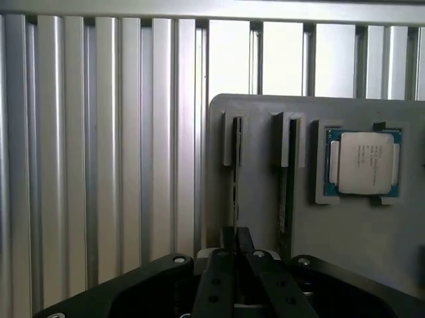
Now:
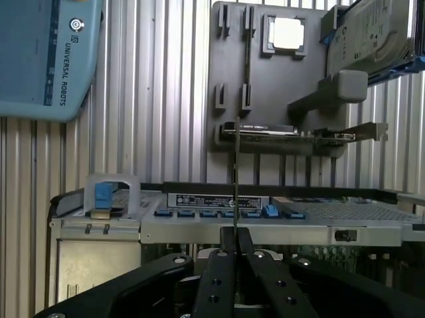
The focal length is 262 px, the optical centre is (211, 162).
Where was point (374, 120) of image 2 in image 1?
out of view
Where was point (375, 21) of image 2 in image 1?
out of view
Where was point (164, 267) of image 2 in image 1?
on the gripper
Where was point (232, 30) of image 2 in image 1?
[252, 152]
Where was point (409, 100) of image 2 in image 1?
out of view
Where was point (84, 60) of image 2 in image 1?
out of view
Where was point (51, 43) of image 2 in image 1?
out of view
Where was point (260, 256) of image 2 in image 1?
on the gripper
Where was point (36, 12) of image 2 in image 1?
out of view
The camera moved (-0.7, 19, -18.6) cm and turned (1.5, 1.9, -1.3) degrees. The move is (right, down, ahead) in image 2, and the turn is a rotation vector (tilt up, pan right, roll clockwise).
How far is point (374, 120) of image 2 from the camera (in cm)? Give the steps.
Match in image 1: out of view, so can't triangulate
Depth by eye ~ 40.2 cm
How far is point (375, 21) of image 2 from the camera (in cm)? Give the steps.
Match in image 1: out of view, so can't triangulate
Depth by eye ~ 28.2 cm
